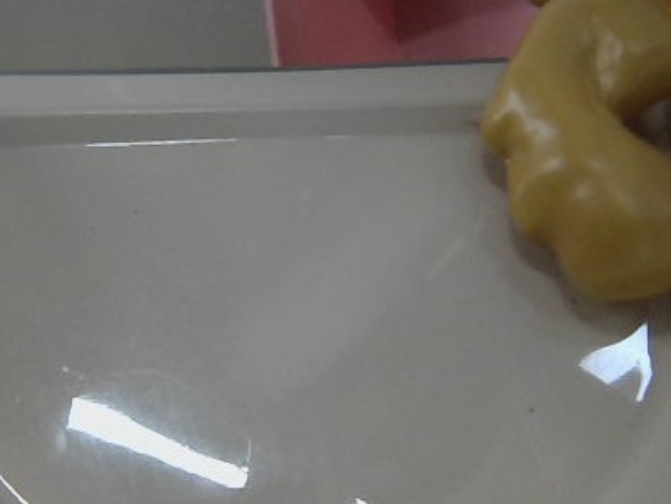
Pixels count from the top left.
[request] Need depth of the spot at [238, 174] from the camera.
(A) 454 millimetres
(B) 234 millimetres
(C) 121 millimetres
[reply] B
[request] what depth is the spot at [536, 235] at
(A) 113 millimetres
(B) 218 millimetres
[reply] B
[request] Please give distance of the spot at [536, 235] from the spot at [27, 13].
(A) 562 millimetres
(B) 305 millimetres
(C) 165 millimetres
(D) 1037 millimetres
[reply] A
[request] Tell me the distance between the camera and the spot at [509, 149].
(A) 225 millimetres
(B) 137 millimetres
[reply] A
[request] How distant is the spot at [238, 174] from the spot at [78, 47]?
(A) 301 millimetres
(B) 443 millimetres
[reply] B
